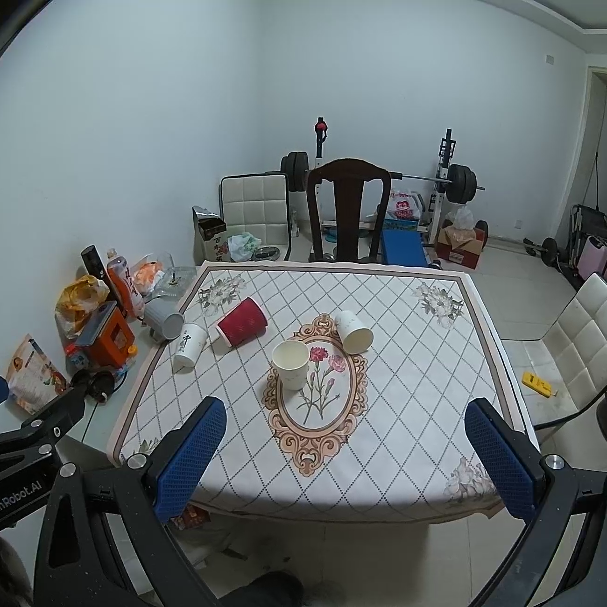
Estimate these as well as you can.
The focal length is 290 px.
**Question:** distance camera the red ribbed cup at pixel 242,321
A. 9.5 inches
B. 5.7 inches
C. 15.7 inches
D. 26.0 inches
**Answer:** D

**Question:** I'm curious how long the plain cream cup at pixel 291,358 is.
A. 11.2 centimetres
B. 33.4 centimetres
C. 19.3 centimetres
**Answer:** A

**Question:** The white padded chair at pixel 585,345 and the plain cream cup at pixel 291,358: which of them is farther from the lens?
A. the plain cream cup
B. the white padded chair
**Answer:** B

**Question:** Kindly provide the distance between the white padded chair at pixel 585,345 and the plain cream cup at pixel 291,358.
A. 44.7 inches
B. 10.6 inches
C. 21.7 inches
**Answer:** A

